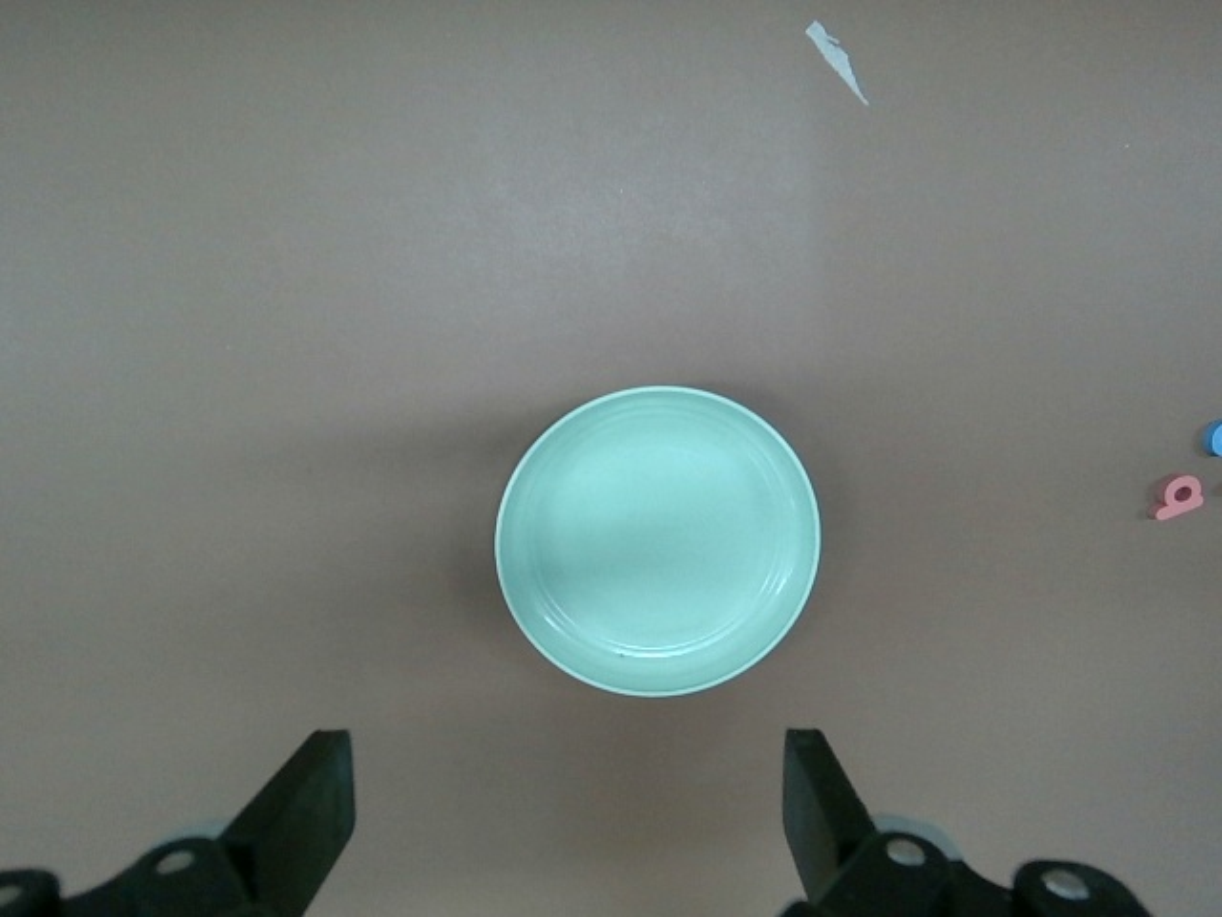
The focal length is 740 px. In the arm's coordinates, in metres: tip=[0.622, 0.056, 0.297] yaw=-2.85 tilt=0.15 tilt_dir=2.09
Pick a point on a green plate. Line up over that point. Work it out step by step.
Green plate: at (659, 516)
Going straight down, the gripper lands at: (582, 453)
Offset right in the image: about 0.047 m
Offset up in the image: about -0.042 m
Image right, in the arm's axes = (cos(yaw), sin(yaw)) = (cos(-2.85), sin(-2.85)) = (-0.958, -0.287)
Image up, in the arm's axes = (-sin(yaw), cos(yaw)) = (0.287, -0.958)
Move = offset right * image right + offset up * image up = 0.047 * (-0.958, -0.287) + (-0.042) * (0.287, -0.958) = (-0.057, 0.027) m
Target = tip + move = (0.622, 0.056) + (-0.057, 0.027) = (0.565, 0.083) m
Length of the move = sqrt((-0.057)^2 + 0.027^2) = 0.063 m
Lined up already (within 0.02 m)? 0.063 >= 0.02, so no
